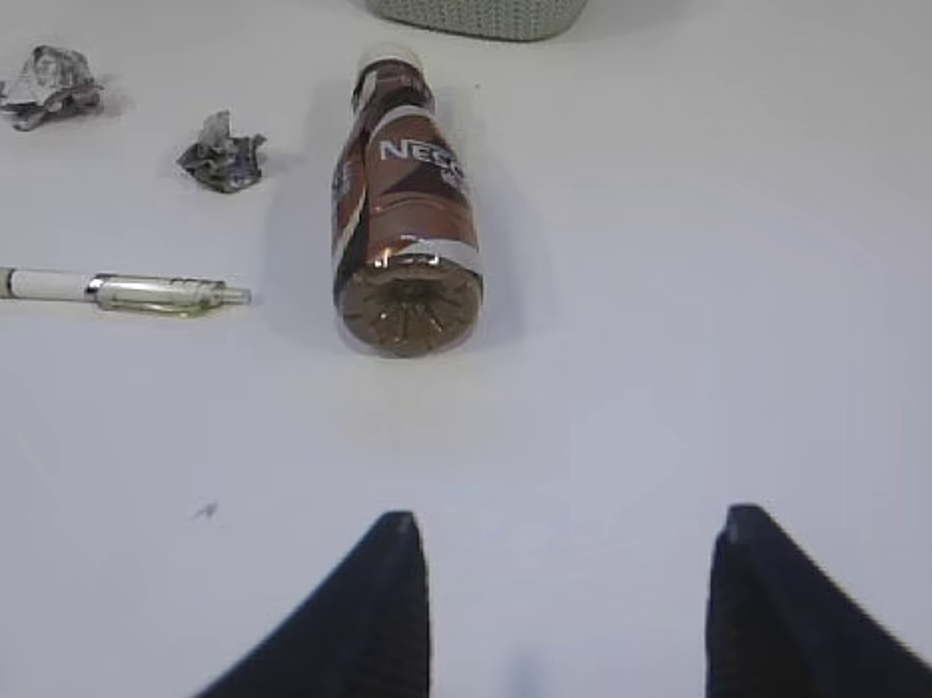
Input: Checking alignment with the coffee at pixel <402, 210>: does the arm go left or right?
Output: To center on the coffee at pixel <402, 210>, the arm must translate left.
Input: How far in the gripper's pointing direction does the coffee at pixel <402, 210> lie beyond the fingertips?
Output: Looking down the gripper's axis, the fingertips are behind the coffee at pixel <402, 210> by 10.3 inches.
